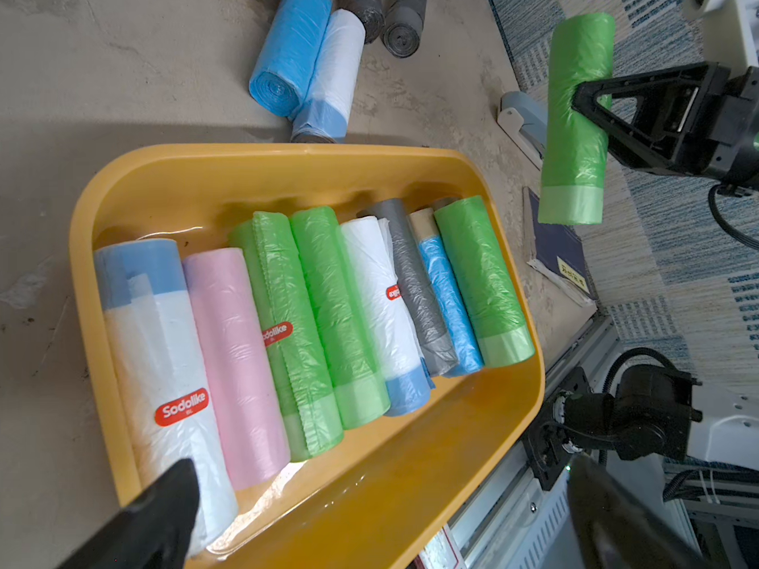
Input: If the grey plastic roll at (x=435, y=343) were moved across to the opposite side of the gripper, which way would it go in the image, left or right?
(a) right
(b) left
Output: (b)
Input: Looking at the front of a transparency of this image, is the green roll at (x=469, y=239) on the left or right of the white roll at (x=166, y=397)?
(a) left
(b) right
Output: (b)
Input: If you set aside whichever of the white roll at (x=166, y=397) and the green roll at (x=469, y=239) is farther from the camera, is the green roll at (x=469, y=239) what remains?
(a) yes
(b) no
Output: (b)
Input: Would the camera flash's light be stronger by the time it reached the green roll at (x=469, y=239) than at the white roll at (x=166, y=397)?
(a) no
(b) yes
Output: (a)
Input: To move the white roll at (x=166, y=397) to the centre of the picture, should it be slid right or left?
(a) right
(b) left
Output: (a)
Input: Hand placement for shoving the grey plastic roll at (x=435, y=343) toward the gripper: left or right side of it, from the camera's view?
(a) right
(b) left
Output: (a)
